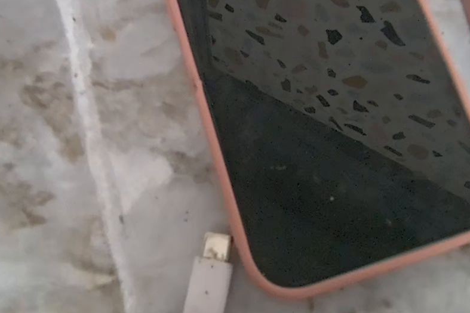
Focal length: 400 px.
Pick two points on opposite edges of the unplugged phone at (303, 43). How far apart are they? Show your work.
True size ~ 7.3 cm
Endpoints: (191, 76), (425, 9)
Size in pixels = sqrt((425 - 191)**2 + (76 - 9)**2) = 243 px
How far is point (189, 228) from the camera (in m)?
0.113
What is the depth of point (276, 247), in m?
0.102
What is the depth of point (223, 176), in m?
0.107
